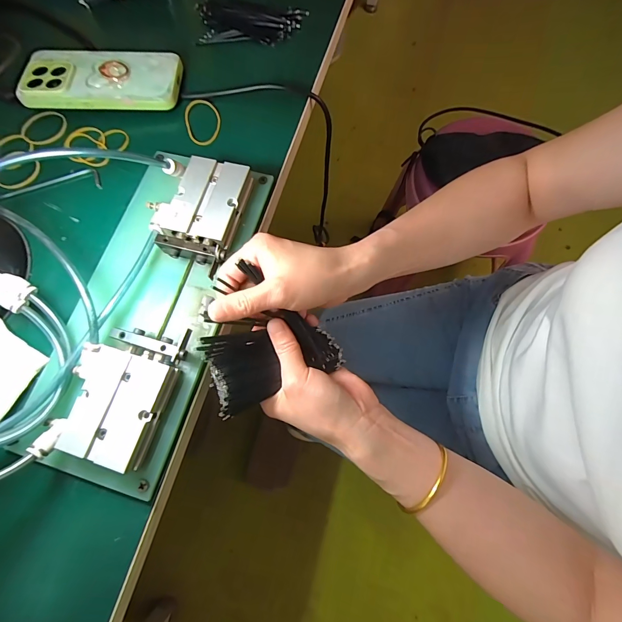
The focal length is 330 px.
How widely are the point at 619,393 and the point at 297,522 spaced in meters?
0.883

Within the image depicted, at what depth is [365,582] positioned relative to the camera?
83.7cm

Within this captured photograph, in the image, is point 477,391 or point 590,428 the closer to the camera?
point 590,428

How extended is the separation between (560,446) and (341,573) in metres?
0.816

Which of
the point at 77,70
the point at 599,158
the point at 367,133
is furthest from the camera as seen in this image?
the point at 367,133

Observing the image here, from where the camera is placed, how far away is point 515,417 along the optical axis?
0.310m

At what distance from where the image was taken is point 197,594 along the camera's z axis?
0.840m

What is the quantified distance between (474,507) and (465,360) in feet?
0.684

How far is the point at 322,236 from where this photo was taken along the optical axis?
27.52 inches

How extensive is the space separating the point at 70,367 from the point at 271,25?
40.0 centimetres

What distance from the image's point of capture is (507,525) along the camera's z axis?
0.233 meters

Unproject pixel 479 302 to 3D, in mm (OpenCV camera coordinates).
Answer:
(225, -12, 443)

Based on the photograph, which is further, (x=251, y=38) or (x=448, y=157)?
(x=448, y=157)

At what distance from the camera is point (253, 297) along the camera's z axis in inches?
9.12

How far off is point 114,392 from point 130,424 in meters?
0.028

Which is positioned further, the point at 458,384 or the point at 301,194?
the point at 301,194

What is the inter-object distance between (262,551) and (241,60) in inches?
40.73

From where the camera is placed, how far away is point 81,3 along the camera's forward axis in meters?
0.397

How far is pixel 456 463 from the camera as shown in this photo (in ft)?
0.843

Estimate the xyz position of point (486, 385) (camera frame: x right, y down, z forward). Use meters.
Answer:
(0.194, 0.083, 0.367)

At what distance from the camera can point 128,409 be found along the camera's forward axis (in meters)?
0.231

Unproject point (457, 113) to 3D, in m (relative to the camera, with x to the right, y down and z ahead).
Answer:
(0.283, -0.382, 0.642)

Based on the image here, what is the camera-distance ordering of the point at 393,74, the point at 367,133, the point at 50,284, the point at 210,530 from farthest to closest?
the point at 393,74 > the point at 367,133 > the point at 210,530 > the point at 50,284
